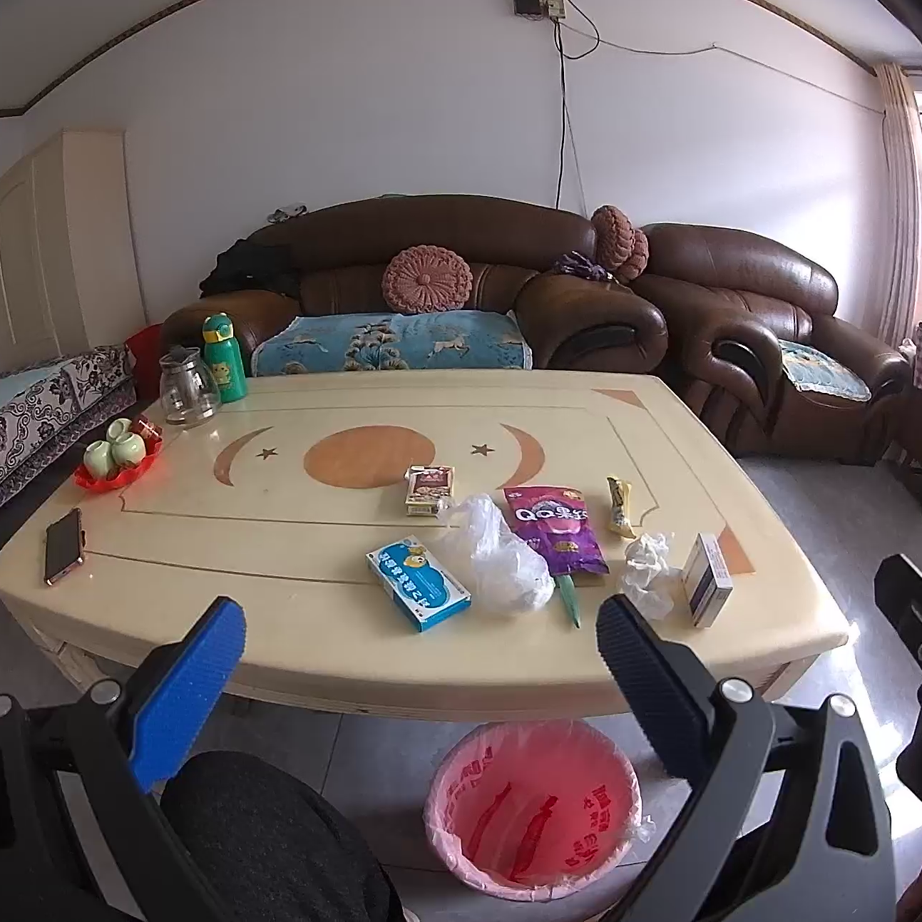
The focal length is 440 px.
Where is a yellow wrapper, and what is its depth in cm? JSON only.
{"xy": [619, 505], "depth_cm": 51.1}
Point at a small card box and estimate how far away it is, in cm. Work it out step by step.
Location: (428, 489)
Opposite edges: (406, 490), (453, 491)
Apparent size = √((453 - 406)² + (491 - 490)²) = 47 px
Actual size ≈ 6.1 cm
Depth = focal length × actual size / apparent size = 440 × 6.1 / 47 = 57.1 cm
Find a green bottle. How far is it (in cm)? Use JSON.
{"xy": [223, 359], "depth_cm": 87.8}
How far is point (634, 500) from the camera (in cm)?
56.1
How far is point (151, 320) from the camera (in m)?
2.36
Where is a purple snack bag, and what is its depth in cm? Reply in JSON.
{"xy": [555, 528], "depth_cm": 48.6}
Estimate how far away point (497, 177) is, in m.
1.74
